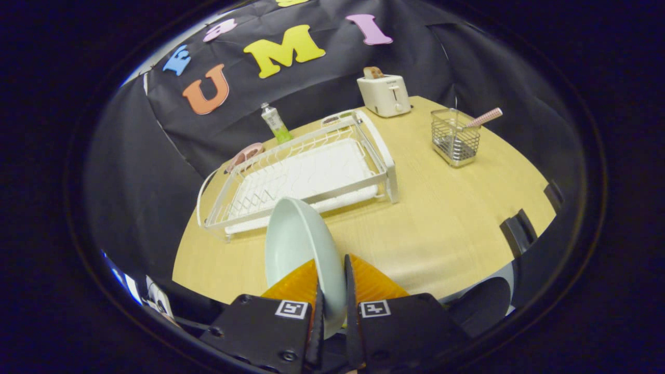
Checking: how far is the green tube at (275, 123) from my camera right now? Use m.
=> 0.551 m
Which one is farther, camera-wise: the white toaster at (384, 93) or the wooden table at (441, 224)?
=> The white toaster
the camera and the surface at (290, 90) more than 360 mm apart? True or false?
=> True
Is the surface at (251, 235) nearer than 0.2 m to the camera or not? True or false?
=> False
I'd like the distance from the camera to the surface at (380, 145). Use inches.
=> 8.7 in
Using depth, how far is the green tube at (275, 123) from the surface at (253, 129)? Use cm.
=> 32.2 cm
